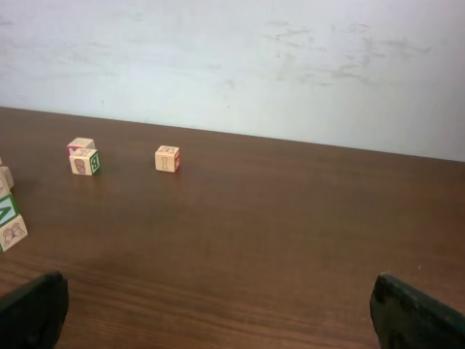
### In the approach direction, what's the distance between the fingertips and the snail-printed cube seen at (83, 158)? Answer in a sentence.
The along-axis distance from the fingertips to the snail-printed cube seen at (83, 158) works out to 34.7 centimetres.

### You're trying to reach the snail-printed cube seen at (83, 158). Move left or right? Answer in a sentence.
From the hand's current position, the snail-printed cube seen at (83, 158) is to the left.

